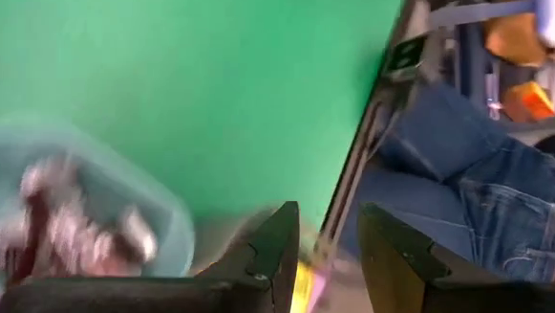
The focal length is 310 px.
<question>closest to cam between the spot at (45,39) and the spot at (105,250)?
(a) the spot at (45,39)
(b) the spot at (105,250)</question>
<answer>(b)</answer>
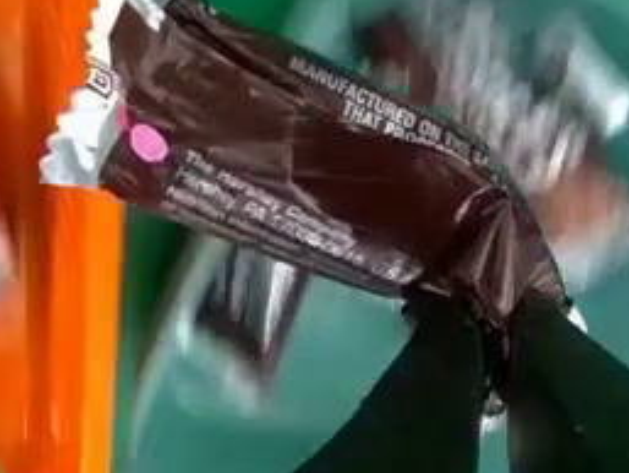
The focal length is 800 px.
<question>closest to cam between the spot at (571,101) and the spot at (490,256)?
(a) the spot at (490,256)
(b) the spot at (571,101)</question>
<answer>(a)</answer>
